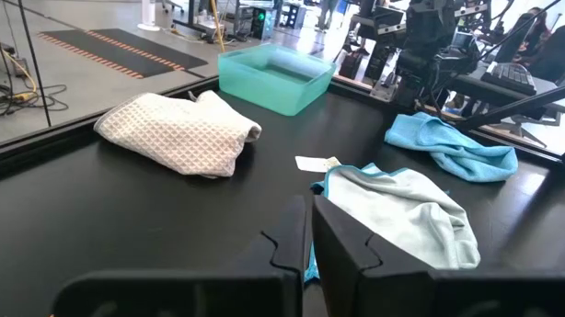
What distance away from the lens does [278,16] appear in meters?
4.358

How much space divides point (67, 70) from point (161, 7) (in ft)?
8.109

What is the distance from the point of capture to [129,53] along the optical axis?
296.8 centimetres

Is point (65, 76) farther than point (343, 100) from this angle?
Yes

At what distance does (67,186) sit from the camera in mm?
301

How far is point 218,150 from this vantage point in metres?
0.360

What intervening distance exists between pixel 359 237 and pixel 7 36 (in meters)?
3.691

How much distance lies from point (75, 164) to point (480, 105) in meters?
1.156

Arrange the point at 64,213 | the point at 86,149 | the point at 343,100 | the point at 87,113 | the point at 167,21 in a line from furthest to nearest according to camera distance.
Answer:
the point at 167,21, the point at 87,113, the point at 343,100, the point at 86,149, the point at 64,213

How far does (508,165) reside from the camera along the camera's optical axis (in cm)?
52.1

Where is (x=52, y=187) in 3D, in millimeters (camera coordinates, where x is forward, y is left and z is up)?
(296, 231, -30)

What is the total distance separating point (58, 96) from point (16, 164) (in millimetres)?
2166

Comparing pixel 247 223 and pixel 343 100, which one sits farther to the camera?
pixel 343 100

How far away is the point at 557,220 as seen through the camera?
44.5cm

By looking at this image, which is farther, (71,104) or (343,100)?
(71,104)

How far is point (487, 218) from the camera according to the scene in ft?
1.366

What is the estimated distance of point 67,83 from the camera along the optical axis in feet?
7.261

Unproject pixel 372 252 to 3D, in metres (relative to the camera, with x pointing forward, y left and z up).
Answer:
(0.065, -0.020, -0.020)

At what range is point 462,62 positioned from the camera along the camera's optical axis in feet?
2.184

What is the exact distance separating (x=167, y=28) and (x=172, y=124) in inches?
168.27

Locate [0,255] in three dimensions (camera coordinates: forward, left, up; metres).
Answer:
(0.227, 0.218, -0.075)

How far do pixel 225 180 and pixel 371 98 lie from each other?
0.496 meters

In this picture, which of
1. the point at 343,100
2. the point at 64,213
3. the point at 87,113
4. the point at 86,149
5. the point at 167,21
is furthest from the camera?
the point at 167,21
